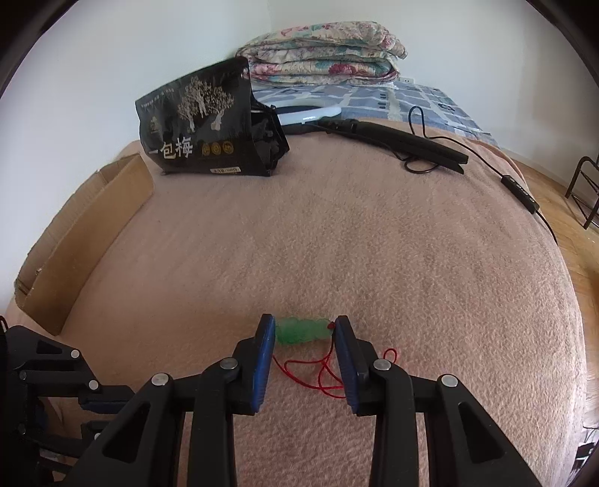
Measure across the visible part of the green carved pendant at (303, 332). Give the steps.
Real span ~ 1.5 cm
Endpoints: (303, 318), (304, 343)
Apparent span = sqrt((304 - 303)**2 + (343 - 318)**2) = 25 px
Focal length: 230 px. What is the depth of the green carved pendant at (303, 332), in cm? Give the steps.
Distance from the camera = focal length * real span / apparent span = 230 * 1.5 / 25 = 13.8 cm
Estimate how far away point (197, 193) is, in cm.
25.2
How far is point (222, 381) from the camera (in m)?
0.068
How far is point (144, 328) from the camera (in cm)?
14.2
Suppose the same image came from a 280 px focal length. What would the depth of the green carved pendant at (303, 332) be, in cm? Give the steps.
Distance from the camera = focal length * real span / apparent span = 280 * 1.5 / 25 = 16.8 cm
